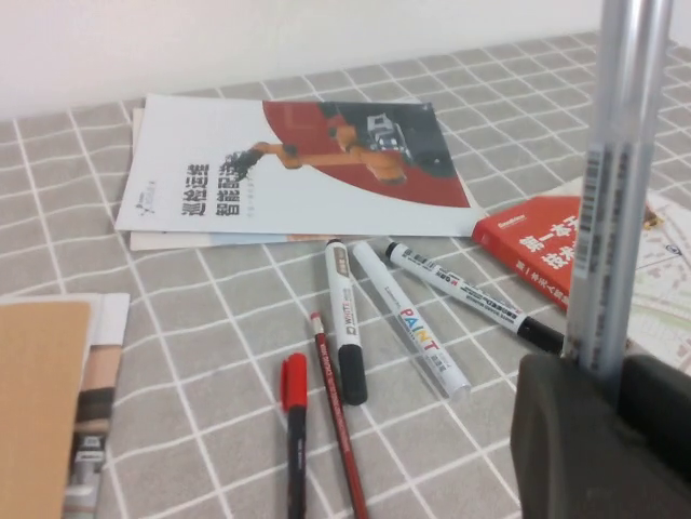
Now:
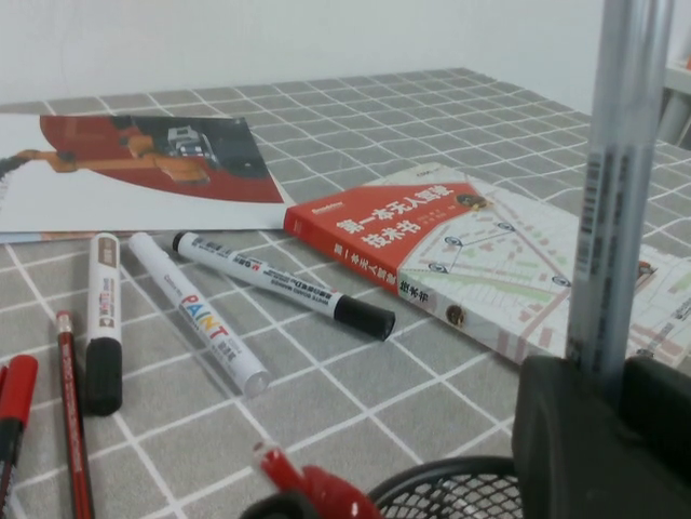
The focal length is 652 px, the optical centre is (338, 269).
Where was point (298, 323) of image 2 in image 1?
[487, 335]
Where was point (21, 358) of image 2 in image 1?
[295, 355]
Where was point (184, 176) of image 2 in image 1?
[385, 174]
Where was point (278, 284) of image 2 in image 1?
[472, 300]
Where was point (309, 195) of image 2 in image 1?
[491, 197]
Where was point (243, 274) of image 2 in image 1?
[443, 286]
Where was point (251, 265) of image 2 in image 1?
[450, 280]
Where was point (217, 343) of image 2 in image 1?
[430, 355]
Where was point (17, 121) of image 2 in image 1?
[246, 108]
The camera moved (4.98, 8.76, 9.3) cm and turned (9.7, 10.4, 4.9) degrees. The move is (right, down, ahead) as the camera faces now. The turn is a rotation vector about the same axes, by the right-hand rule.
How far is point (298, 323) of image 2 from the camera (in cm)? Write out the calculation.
Match in image 1: (487, 335)
Lens distortion: small
Corrected for the turn = (487, 335) rotated by (-9.7, -10.4, -4.9) degrees = (378, 438)
Parallax in y = 438 - 323 = 115 px
Pixels from centre = 438 - 269 = 169 px
Depth = (focal length · move down - pixels from centre · move ahead) / parallax = (652 · 8.76 - 169 · 9.3) / 115 = (5711.52 - 1571.7) / 115 = 4139.82 / 115 = 36.0 cm
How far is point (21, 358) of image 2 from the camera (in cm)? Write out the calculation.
Match in image 1: (295, 355)
Lens distortion: small
Corrected for the turn = (295, 355) rotated by (-9.7, -10.4, -4.9) degrees = (182, 484)
Parallax in x = 182 - 21 = 161 px
Pixels from centre = 182 - 338 = -156 px
Depth = (focal length · move right - pixels from centre · move ahead) / parallax = (652 · 4.98 - (-156) · 9.3) / 161 = (3246.96 - (-1450.8)) / 161 = 4697.76 / 161 = 29.2 cm
